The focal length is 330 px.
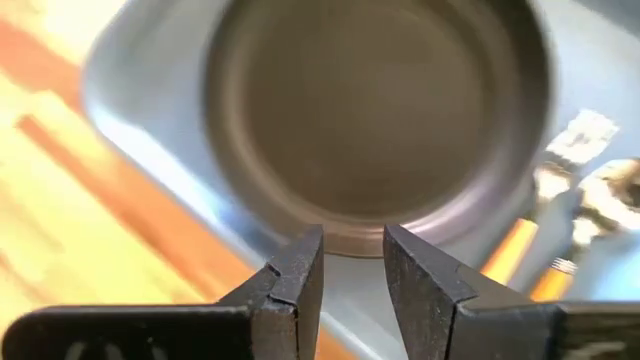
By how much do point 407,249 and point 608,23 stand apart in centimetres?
30.4

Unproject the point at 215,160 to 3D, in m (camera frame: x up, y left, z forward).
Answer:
(0.015, 0.082, 0.240)

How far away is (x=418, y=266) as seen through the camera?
0.244ft

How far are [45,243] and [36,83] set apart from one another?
149 mm

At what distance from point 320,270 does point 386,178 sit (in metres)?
0.173

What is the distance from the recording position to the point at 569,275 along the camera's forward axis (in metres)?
0.241

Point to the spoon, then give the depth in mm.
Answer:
[605,190], 234 mm

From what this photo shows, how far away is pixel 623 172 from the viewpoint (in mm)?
231

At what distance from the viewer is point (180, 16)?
29.1cm

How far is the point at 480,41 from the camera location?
25.0cm

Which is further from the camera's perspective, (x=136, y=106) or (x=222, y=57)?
(x=136, y=106)

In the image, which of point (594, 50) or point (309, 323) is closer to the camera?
point (309, 323)

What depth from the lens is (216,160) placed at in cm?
24.0

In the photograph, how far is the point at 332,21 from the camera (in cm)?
26.9

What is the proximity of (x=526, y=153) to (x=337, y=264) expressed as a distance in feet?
0.523

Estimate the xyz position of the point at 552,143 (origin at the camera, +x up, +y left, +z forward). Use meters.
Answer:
(0.029, -0.178, 0.252)

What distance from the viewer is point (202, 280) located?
0.878ft

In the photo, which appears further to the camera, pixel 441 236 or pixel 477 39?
pixel 477 39
